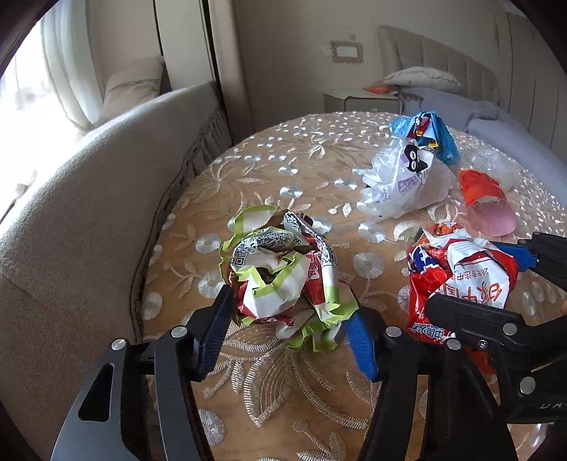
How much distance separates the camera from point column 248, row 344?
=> 11.9 centimetres
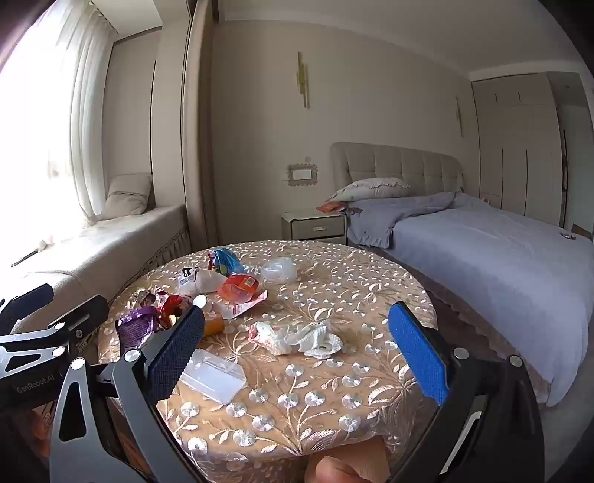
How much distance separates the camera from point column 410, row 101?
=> 202.0 centimetres
